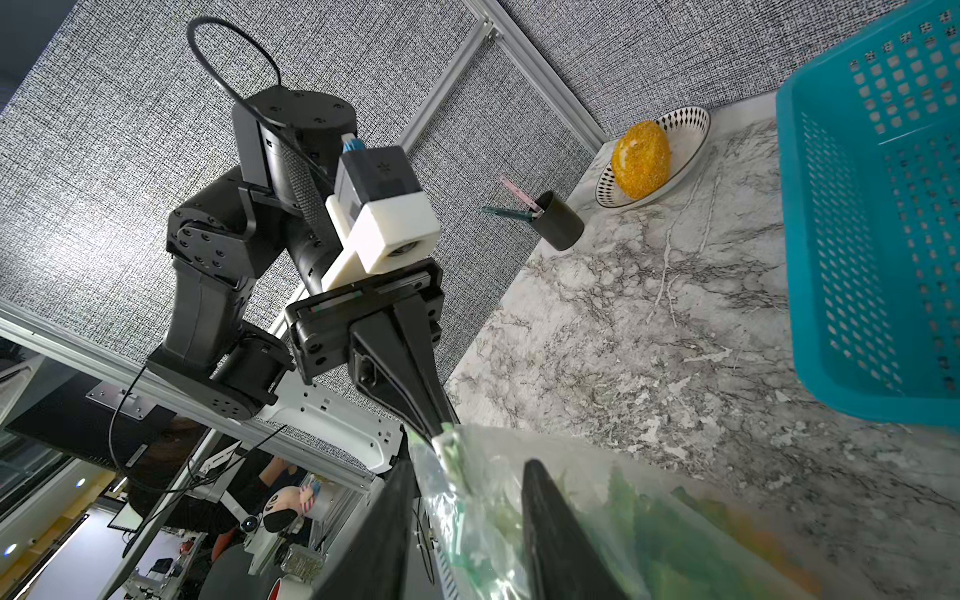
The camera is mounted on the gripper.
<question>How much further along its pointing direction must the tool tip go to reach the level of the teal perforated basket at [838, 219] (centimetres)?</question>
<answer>22.6cm</answer>
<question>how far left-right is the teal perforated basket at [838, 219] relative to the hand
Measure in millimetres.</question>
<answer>319mm right</answer>
